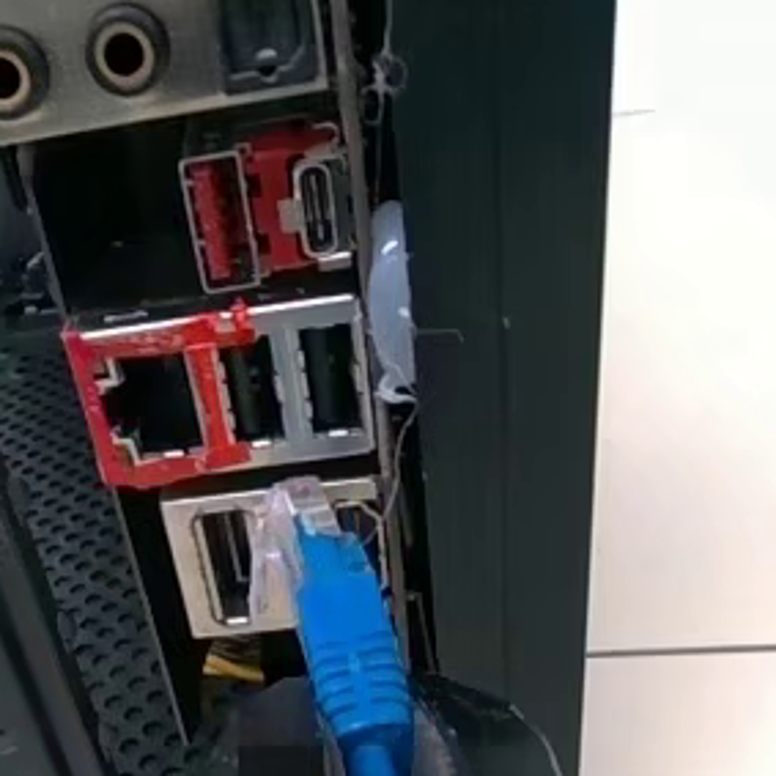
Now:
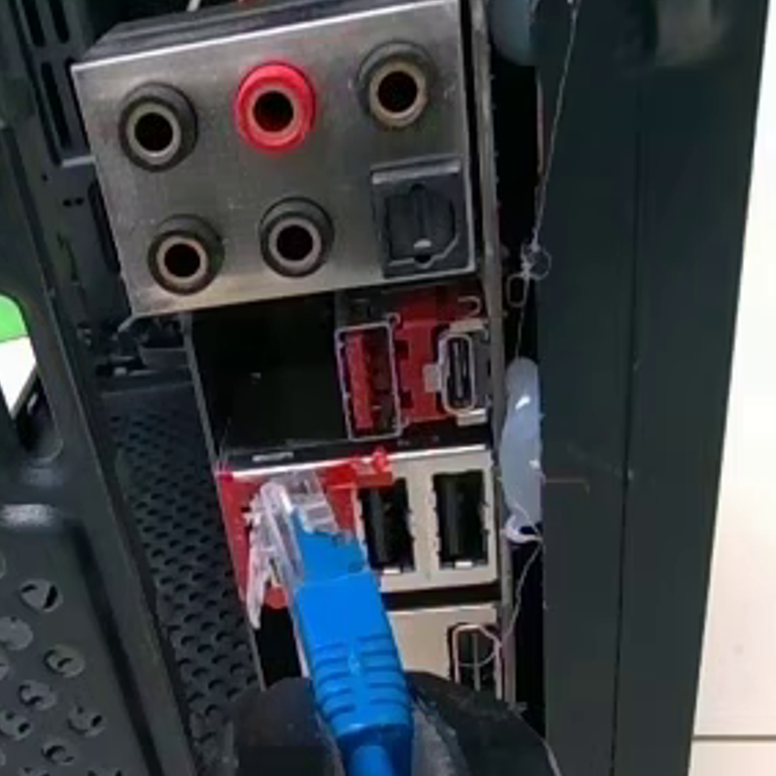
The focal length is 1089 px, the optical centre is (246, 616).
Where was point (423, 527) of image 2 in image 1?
[292, 391]
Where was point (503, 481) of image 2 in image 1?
[373, 335]
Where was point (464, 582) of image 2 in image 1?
[340, 454]
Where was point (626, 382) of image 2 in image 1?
[496, 214]
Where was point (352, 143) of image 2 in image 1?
out of view
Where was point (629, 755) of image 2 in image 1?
[524, 639]
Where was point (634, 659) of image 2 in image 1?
[524, 532]
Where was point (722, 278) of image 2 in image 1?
[592, 89]
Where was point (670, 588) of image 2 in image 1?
[557, 450]
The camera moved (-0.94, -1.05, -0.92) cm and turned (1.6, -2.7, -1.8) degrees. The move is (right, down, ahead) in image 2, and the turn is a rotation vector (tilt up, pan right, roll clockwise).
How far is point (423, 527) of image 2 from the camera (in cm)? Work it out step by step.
Same point in image 1: (292, 391)
Lens distortion: small
Corrected for the turn = (292, 391) rotated by (-1.6, 2.7, 1.8) degrees = (350, 424)
Disparity in y = 424 - 527 = -103 px
Pixels from centre = 424 - 616 = -192 px
Depth = (focal length × move down - pixels from centre × move ahead) / disparity = (1089 × (-1.05) - (-192) × (-0.92)) / (-103) = (-1143.45 - 176.64) / (-103) = -1320.09 / (-103) = 12.8 cm
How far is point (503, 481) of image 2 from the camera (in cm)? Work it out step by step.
Same point in image 1: (373, 335)
Lens distortion: small
Corrected for the turn = (373, 335) rotated by (-1.6, 2.7, 1.8) degrees = (433, 370)
Disparity in y = 370 - 481 = -111 px
Pixels from centre = 370 - 616 = -246 px
Depth = (focal length × move down - pixels from centre × move ahead) / disparity = (1089 × (-1.05) - (-246) × (-0.92)) / (-111) = (-1143.45 - 226.32) / (-111) = -1369.77 / (-111) = 12.3 cm
